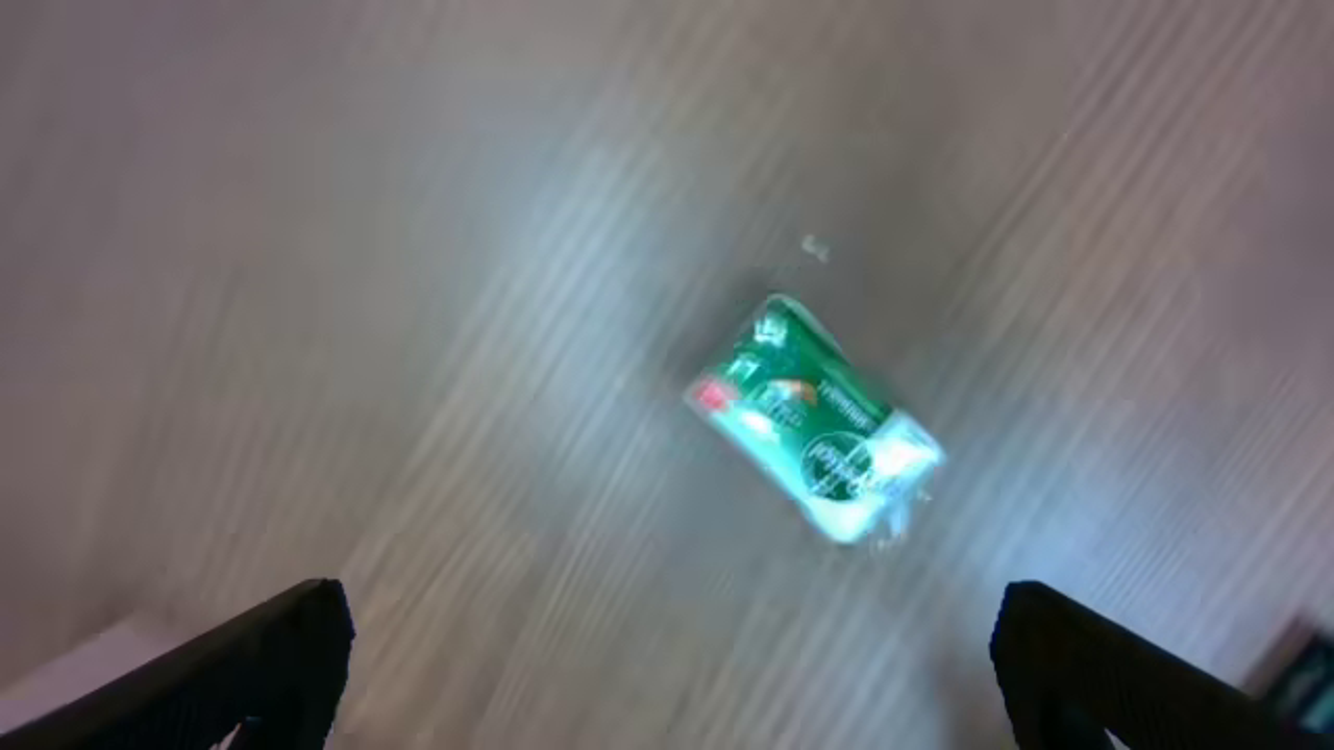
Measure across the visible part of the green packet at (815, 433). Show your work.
True span: about 5.0 cm
Edge pixels: (774, 477), (864, 384)
Span in pixels = sqrt((864 - 774)^2 + (477 - 384)^2) = 129 px
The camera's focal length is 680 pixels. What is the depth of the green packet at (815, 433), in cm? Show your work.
Depth = focal length * true span / span in pixels = 680 * 5.0 / 129 = 26.4 cm
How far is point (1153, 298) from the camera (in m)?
0.272
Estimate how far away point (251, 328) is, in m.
0.305
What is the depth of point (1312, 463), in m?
0.275
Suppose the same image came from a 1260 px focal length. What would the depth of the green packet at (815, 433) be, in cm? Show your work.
Depth = focal length * true span / span in pixels = 1260 * 5.0 / 129 = 48.8 cm
